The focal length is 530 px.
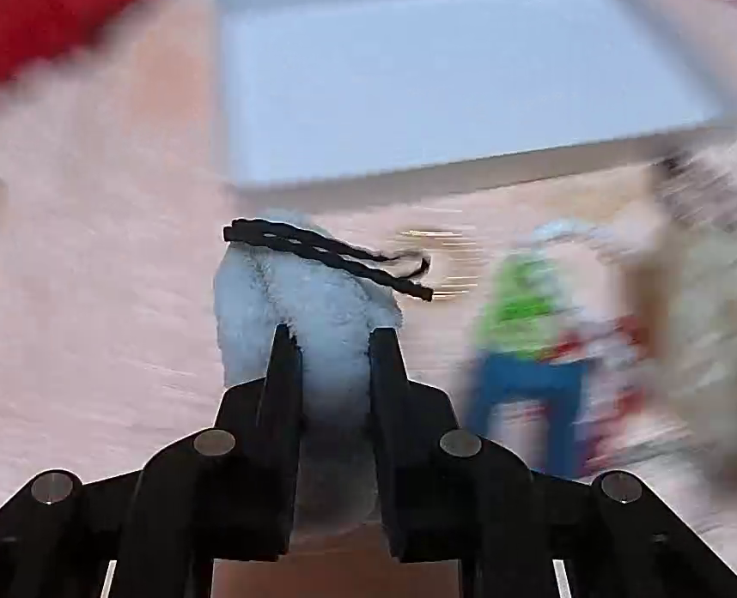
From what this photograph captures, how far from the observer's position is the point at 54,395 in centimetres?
21.3

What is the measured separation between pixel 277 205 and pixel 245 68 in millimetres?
131

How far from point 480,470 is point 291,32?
352 mm

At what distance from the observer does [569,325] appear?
0.23 metres

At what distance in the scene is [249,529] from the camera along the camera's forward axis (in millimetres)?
69

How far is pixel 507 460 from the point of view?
3.13 inches

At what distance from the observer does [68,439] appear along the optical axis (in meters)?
0.20

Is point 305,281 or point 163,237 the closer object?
point 305,281

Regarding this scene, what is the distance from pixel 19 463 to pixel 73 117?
0.23m

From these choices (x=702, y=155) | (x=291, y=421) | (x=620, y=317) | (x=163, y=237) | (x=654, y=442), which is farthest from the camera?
(x=702, y=155)

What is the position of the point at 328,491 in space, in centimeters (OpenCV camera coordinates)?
(-0.8, 4.3, 11.2)

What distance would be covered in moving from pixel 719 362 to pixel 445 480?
0.18 meters

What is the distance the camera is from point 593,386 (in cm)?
21.9

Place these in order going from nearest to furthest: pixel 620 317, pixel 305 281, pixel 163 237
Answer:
1. pixel 305 281
2. pixel 620 317
3. pixel 163 237

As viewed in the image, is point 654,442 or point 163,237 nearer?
point 654,442

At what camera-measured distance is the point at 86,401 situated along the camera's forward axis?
213 millimetres

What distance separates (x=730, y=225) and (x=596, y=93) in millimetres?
125

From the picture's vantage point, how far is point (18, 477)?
7.56 inches

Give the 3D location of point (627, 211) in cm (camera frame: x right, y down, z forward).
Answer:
(14.4, -4.4, 26.6)

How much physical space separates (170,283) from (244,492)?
189 mm

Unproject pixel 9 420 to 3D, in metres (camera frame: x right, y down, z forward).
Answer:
(-0.167, 0.065, 0.205)

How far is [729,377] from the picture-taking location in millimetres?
187
